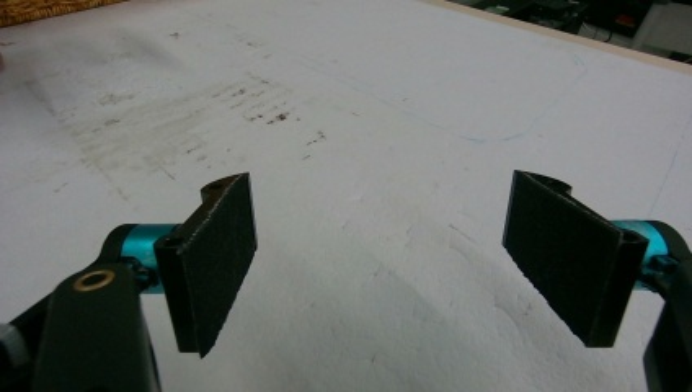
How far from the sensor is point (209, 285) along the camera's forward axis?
7.3cm

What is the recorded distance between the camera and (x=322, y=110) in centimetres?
22.8

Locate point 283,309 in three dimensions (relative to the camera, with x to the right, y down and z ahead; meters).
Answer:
(-0.023, 0.042, 0.129)

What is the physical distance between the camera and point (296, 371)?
11.4 centimetres

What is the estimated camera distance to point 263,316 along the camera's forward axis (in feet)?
0.42

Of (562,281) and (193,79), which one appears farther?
(193,79)

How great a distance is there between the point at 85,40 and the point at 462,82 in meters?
0.33

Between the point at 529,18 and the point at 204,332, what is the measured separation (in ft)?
5.48

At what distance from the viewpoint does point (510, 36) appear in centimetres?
32.4

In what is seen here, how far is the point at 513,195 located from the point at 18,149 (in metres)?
0.25

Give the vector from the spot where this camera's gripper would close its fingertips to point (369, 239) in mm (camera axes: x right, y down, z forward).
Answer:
(1, 12, 41)

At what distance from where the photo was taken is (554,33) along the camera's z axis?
1.128 ft

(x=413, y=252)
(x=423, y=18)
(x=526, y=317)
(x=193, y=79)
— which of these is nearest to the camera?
(x=526, y=317)

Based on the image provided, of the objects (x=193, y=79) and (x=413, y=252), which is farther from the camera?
(x=193, y=79)

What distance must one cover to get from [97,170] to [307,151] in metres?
0.11

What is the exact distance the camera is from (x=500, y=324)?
0.13 metres

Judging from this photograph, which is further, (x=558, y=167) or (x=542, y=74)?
(x=542, y=74)

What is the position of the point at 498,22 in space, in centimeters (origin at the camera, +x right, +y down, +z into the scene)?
(15.4, -17.5, 35.6)

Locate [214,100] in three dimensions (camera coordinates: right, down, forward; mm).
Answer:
(-87, -63, 236)

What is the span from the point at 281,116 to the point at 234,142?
37mm

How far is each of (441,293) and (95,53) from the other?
0.33m

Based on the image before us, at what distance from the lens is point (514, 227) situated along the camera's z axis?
0.10 meters

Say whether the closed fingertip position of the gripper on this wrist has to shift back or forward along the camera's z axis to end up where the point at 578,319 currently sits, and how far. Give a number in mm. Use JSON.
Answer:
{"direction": "back", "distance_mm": 38}

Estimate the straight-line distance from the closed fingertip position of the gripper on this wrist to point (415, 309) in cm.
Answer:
4.3

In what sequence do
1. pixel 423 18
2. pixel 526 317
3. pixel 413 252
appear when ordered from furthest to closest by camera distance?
pixel 423 18 > pixel 413 252 > pixel 526 317

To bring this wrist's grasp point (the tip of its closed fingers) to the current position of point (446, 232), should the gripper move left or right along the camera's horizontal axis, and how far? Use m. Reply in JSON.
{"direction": "right", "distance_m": 0.035}

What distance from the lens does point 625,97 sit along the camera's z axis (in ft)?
0.80
